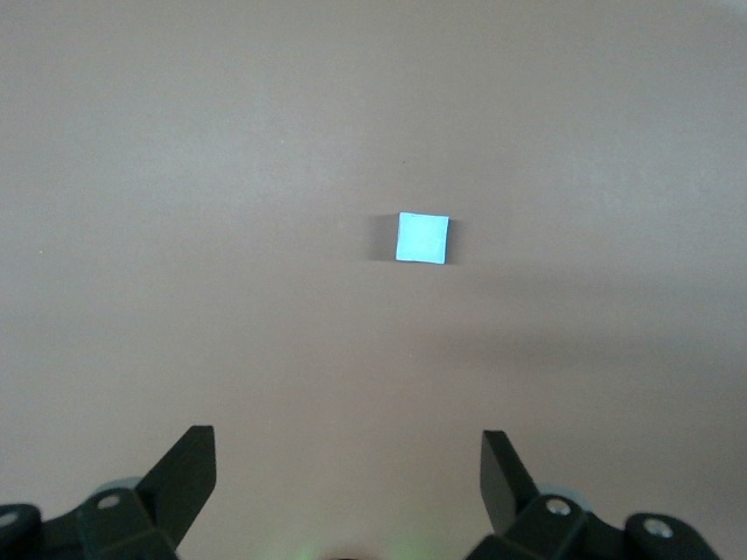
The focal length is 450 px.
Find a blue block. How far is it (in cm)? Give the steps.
Position in the image: (421, 242)
Edge pixels: (398, 236), (446, 240)
Apparent size = √((446 − 398)² + (240 − 236)²) = 48 px
Real size ≈ 6.0 cm
Distance from the camera = focal length × real size / apparent size = 450 × 6.0 / 48 = 56.2 cm
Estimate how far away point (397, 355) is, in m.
0.659
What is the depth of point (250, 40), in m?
0.600
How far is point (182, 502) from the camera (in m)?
0.128
